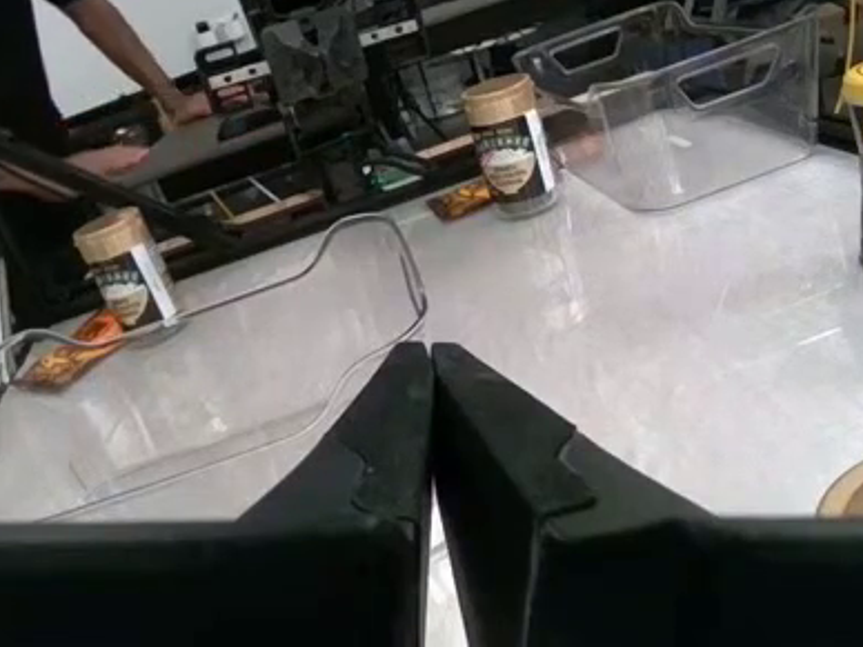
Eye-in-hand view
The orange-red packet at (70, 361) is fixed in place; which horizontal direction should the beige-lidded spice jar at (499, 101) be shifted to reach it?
left

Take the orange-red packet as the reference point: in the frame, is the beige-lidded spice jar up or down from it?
up

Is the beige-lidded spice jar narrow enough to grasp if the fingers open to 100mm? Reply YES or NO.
YES.

